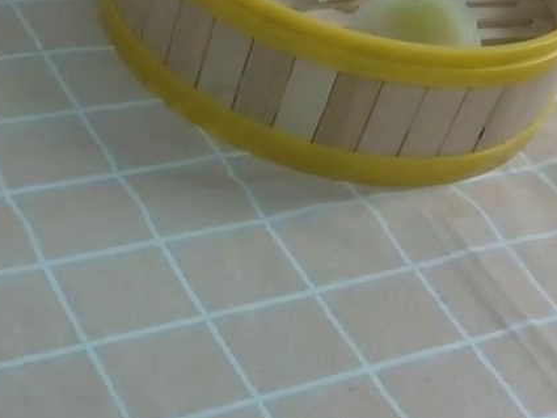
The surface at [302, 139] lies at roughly 50.0 centimeters from the camera.
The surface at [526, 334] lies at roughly 48.2 centimeters from the camera.
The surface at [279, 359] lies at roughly 42.9 centimeters from the camera.
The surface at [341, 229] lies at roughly 49.2 centimeters from the camera.
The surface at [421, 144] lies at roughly 51.0 centimeters from the camera.
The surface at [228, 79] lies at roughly 49.3 centimeters from the camera.
